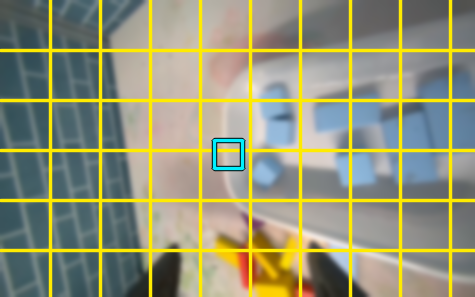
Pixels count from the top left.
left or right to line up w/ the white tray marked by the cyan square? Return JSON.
{"value": "left"}
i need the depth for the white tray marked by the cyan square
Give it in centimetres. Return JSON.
{"value_cm": 21.6}
